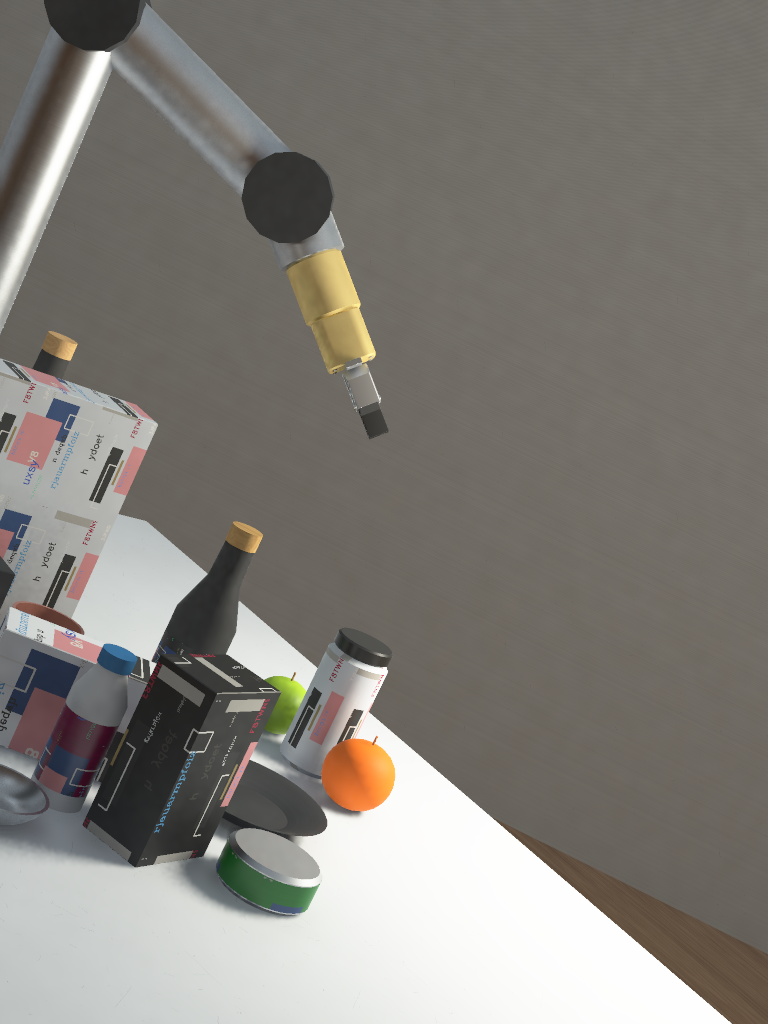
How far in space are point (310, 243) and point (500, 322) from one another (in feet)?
6.944

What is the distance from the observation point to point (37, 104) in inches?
68.41

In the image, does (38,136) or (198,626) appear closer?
(198,626)

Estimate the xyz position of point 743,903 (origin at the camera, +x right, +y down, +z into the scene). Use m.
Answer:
(0.831, 0.905, 3.996)

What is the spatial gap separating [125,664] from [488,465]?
2.590m

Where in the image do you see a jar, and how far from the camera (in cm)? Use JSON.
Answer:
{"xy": [336, 699], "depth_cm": 173.0}

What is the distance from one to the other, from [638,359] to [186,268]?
104.7 centimetres

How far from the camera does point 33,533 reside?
5.172 ft

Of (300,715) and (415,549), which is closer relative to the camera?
(300,715)

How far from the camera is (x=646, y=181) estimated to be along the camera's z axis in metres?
3.809

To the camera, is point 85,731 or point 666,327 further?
point 666,327

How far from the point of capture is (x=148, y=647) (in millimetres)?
1909

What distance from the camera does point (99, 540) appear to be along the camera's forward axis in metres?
1.613

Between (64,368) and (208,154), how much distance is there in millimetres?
294

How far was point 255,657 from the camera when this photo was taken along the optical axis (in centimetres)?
205.6

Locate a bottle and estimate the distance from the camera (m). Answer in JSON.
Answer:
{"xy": [85, 730], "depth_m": 1.390}

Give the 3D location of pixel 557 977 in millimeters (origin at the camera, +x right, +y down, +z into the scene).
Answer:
(155, 417, 1548)

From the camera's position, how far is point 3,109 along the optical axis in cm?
395.7

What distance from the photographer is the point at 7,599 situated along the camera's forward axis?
1.590 metres
